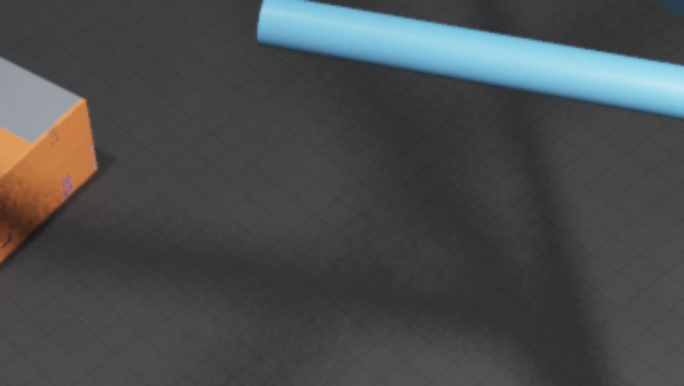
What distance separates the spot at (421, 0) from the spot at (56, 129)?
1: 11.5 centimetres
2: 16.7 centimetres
2
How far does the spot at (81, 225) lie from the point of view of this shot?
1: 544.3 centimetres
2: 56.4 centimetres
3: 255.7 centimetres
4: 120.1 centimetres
2
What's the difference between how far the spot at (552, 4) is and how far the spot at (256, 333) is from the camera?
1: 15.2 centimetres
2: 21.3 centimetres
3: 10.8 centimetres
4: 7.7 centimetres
3
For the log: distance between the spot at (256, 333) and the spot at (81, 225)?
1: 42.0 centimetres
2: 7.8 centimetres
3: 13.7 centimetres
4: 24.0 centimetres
2
